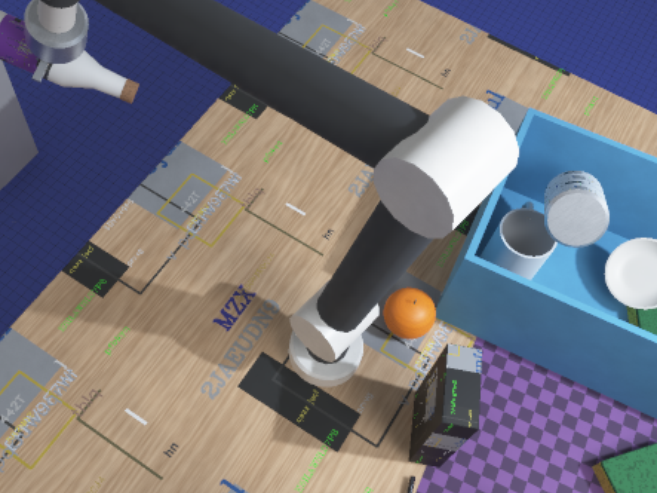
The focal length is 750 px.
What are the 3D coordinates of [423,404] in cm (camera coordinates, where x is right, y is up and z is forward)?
(11.5, -19.2, 92.1)

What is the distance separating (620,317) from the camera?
1.08 m

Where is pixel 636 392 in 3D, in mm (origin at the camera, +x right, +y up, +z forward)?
(391, -186, 985)

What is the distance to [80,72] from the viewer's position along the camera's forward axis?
0.99 m

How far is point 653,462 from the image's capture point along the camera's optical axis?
0.96m

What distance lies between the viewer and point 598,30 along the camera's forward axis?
247.6 cm

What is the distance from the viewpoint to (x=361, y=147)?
0.58m

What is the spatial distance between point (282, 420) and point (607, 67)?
187.6 cm

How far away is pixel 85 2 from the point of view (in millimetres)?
2324

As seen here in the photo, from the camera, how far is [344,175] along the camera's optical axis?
1.16 metres

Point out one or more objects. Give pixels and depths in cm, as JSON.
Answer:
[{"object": "box", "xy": [447, 406], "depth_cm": 80.8}, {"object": "bowl", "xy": [644, 273], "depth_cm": 106.5}]

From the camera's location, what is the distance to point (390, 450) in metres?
0.96
